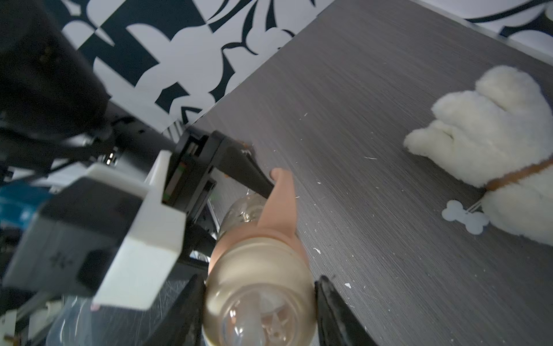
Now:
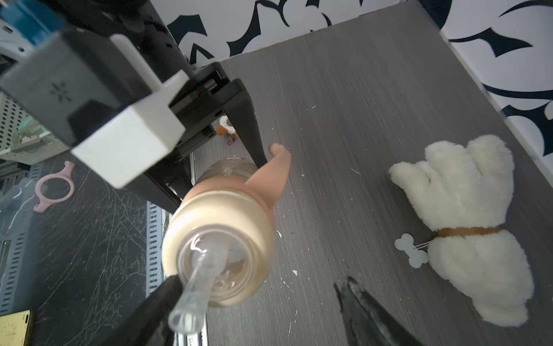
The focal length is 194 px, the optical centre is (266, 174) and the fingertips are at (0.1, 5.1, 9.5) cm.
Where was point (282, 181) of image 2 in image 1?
[292, 205]
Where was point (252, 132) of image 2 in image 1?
[247, 172]
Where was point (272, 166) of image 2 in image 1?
[277, 193]
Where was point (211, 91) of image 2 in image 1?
[195, 154]
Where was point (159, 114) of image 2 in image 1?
[156, 222]
